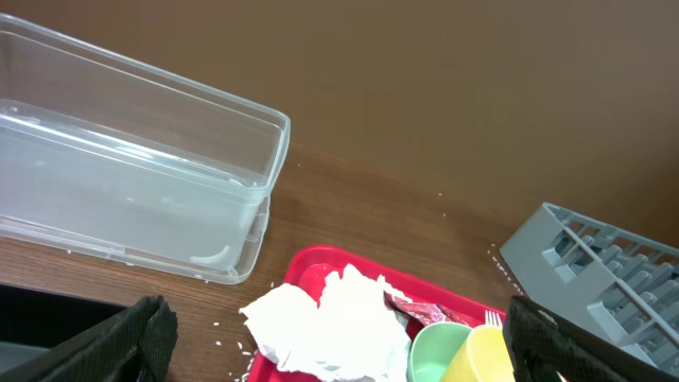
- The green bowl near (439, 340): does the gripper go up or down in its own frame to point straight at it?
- In the end effector's frame, pointing straight at the green bowl near (439, 340) requires the gripper to move down.
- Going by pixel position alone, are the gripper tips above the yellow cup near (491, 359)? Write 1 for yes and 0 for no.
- 1.
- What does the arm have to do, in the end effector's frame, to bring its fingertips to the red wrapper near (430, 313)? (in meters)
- Go 0.088 m to the right, 0.182 m down and 0.178 m forward.
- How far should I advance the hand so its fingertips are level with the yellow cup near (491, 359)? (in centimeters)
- That'd be 10.7 cm.
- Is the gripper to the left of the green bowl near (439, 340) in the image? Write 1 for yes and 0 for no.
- 1
